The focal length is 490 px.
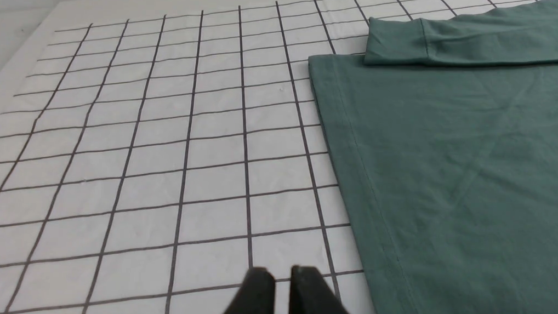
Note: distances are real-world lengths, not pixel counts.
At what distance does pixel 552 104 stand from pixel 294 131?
0.207 meters

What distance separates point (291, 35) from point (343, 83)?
12.7 cm

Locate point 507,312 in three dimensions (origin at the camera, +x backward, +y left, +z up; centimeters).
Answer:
(-25.7, -11.9, -8.1)

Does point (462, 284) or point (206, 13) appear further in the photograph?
point (206, 13)

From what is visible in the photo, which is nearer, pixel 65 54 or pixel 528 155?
pixel 528 155

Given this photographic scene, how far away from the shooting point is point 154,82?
1.647 feet

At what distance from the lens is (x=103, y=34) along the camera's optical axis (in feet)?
2.025

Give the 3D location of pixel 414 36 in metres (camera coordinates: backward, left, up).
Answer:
(-0.503, -0.135, 0.120)

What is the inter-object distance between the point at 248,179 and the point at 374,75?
17.8 cm

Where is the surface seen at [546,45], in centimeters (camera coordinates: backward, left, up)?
(-47.4, -25.0, 10.4)

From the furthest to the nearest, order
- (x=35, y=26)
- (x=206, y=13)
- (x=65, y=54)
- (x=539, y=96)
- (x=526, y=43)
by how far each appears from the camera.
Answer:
(x=35, y=26) > (x=206, y=13) > (x=65, y=54) > (x=526, y=43) > (x=539, y=96)

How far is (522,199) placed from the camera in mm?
322

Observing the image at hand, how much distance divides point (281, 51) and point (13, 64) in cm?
30.8

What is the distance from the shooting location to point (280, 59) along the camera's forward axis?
0.515 metres

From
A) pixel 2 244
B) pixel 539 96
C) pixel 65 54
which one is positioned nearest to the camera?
pixel 2 244

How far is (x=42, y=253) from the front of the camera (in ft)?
1.059

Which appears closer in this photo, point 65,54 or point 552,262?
point 552,262

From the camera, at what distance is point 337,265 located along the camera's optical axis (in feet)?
0.957

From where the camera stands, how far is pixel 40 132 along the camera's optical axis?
445mm

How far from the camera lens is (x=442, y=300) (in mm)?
267

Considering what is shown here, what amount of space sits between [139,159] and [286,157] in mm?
120

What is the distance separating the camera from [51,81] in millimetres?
525

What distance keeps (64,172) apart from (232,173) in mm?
137
